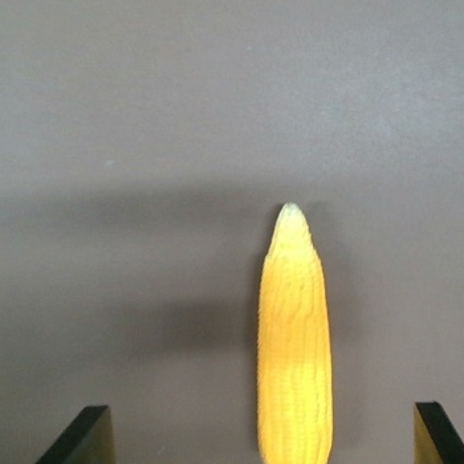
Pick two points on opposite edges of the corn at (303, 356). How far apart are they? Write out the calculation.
Physical size ≈ 4.7 cm
Edge pixels: (257, 358), (331, 356)
Size in pixels = √((331 − 257)² + (358 − 356)²) = 74 px
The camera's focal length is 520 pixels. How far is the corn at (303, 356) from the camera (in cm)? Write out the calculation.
Distance from the camera = focal length × physical size / size in pixels = 520 × 4.7 / 74 = 33.0 cm
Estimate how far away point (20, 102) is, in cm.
33.3
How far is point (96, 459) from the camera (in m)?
0.137
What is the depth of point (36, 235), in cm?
34.7
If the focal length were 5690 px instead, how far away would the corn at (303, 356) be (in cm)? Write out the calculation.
Distance from the camera = focal length × physical size / size in pixels = 5690 × 4.7 / 74 = 361.4 cm
